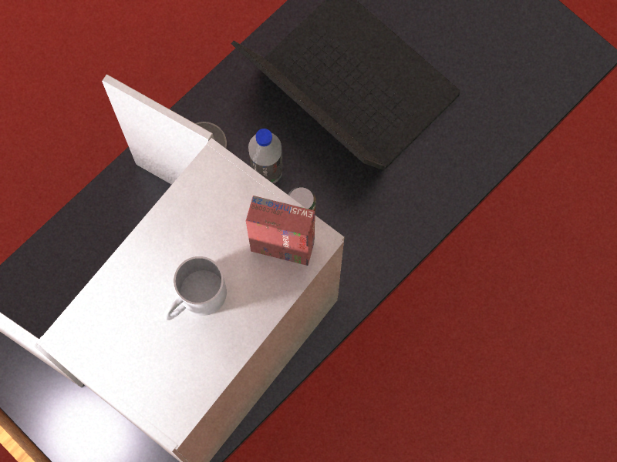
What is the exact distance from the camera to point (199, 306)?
1.860m

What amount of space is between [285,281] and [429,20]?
0.825 meters

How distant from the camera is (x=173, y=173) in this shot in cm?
233.5

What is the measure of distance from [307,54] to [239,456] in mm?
1193

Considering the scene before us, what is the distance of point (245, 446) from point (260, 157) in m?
1.157

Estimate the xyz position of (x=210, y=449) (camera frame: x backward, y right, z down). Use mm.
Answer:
(-2189, -172, 386)

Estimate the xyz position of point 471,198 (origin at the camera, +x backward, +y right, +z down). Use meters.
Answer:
(-2.419, 0.318, -0.064)

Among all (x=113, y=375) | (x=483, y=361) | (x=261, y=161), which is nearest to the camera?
(x=113, y=375)

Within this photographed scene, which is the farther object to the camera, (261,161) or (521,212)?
(521,212)

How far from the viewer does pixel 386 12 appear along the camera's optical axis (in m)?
2.527

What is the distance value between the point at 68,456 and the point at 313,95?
33.11 inches

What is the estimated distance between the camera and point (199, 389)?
1.890 m

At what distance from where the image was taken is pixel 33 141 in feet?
11.283

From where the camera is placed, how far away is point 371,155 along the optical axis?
2.384 m

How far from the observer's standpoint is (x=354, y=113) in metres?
2.453

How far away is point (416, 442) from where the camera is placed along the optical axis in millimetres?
3214

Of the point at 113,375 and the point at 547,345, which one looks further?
the point at 547,345
